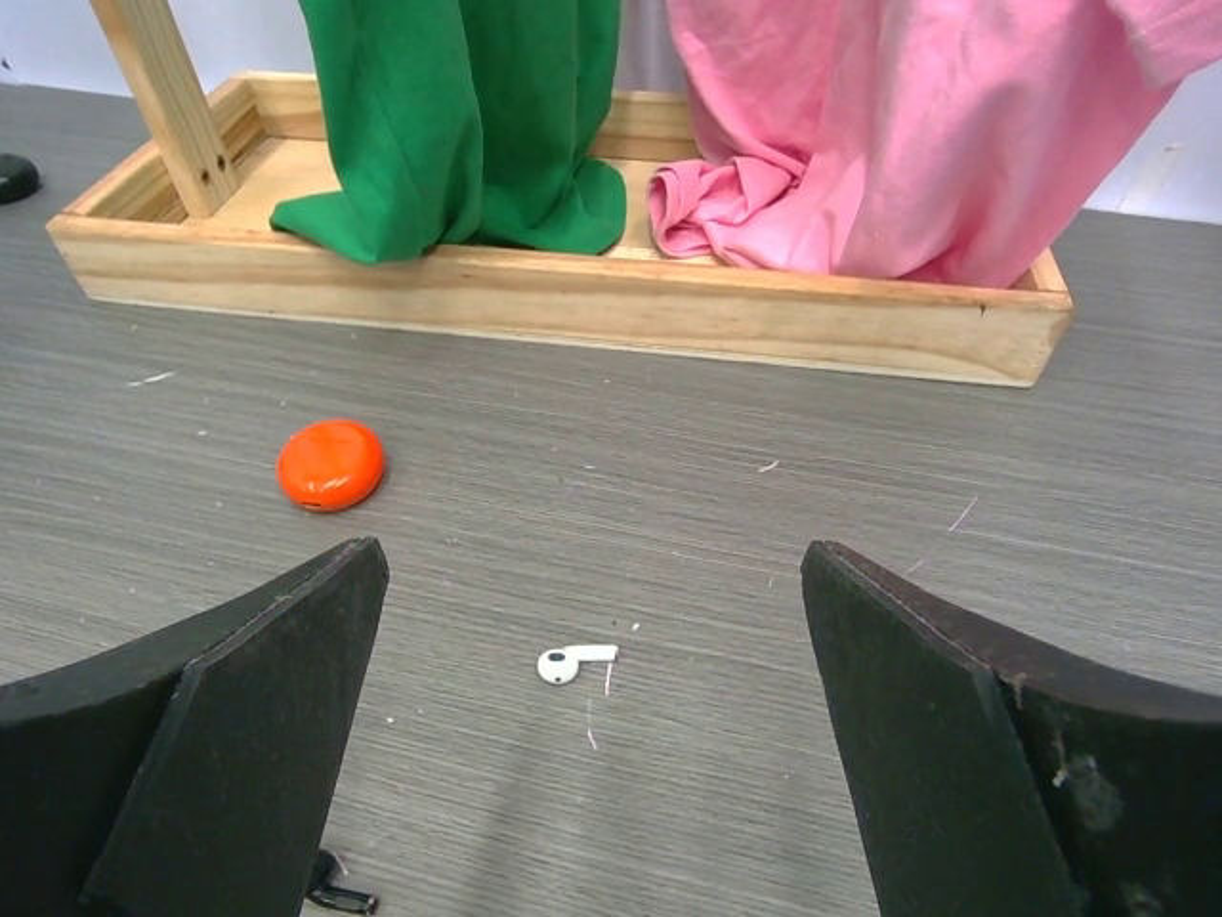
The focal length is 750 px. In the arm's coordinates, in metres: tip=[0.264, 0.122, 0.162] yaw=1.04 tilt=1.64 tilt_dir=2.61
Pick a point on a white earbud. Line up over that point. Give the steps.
White earbud: at (558, 667)
Going straight down, the gripper lands at: (600, 824)
Error right in the picture: about -0.015 m
Error up in the picture: about 0.056 m
Picture right, in the arm's axes = (cos(yaw), sin(yaw)) = (cos(1.04), sin(1.04)) = (0.506, 0.862)
Picture up, in the arm's axes = (-sin(yaw), cos(yaw)) = (-0.862, 0.506)
Move = error right * picture right + error up * picture up = -0.015 * (0.506, 0.862) + 0.056 * (-0.862, 0.506) = (-0.056, 0.015) m
Goal = tip + move = (0.264, 0.122) + (-0.056, 0.015) = (0.208, 0.137) m
Length of the move = sqrt((-0.056)^2 + 0.015^2) = 0.058 m
Lined up before the move (within 0.02 m)? 0.058 >= 0.02, so no
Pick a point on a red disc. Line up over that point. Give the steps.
Red disc: at (333, 463)
Going straight down, the gripper lands at: (600, 824)
Error right in the picture: about -0.123 m
Error up in the picture: about 0.152 m
Picture right, in the arm's axes = (cos(yaw), sin(yaw)) = (cos(1.04), sin(1.04)) = (0.506, 0.862)
Picture up, in the arm's axes = (-sin(yaw), cos(yaw)) = (-0.862, 0.506)
Move = error right * picture right + error up * picture up = -0.123 * (0.506, 0.862) + 0.152 * (-0.862, 0.506) = (-0.193, -0.029) m
Goal = tip + move = (0.264, 0.122) + (-0.193, -0.029) = (0.071, 0.093) m
Length of the move = sqrt((-0.193)^2 + (-0.029)^2) = 0.195 m
Lined up before the move (within 0.02 m)? 0.195 >= 0.02, so no
